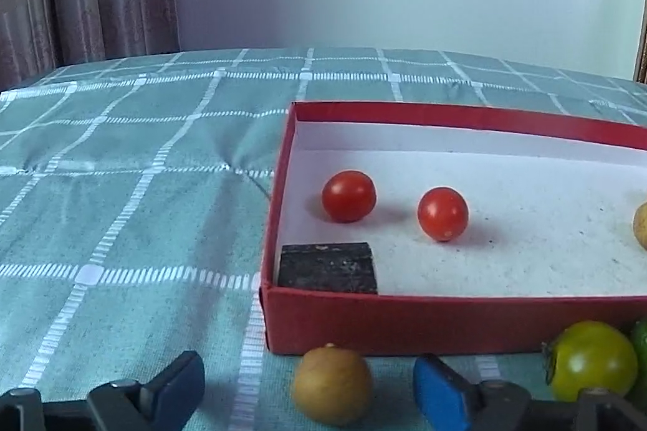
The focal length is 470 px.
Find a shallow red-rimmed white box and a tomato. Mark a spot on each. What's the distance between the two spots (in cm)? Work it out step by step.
Shallow red-rimmed white box: pixel (546, 255), depth ~ 22.2 cm
Tomato: pixel (442, 213), depth ~ 21.9 cm
Offset in the image plane ~ 6.3 cm
Depth offset = 22.2 - 21.9 = 0.3 cm
Straight-line distance = sqrt(offset in the image plane**2 + depth offset**2) = sqrt(6.3**2 + 0.3**2) = 6.3 cm
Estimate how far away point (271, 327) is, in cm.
16.5
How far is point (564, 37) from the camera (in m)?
0.935
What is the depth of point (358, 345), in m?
0.167
